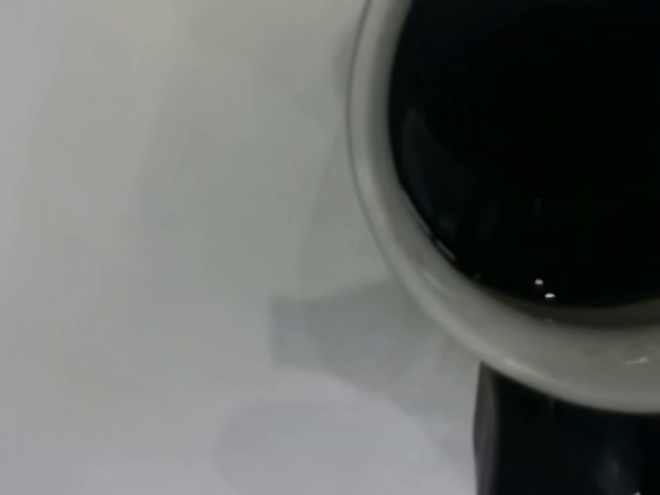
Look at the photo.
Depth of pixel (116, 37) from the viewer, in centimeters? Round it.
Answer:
That's 19 centimeters.
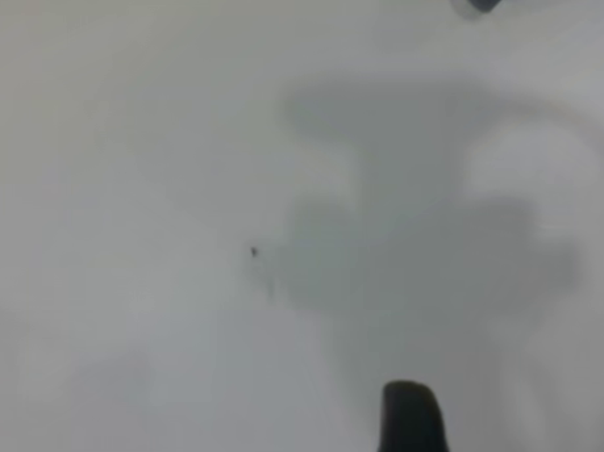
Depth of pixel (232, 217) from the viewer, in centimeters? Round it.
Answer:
That's 42 centimeters.
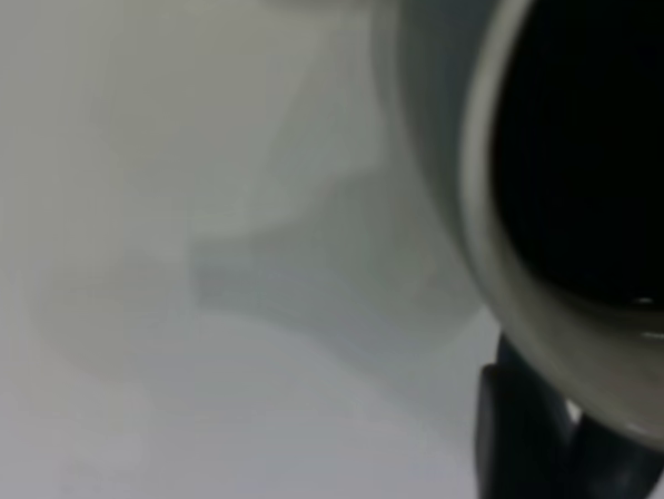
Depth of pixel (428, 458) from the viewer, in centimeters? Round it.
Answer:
That's 22 centimeters.
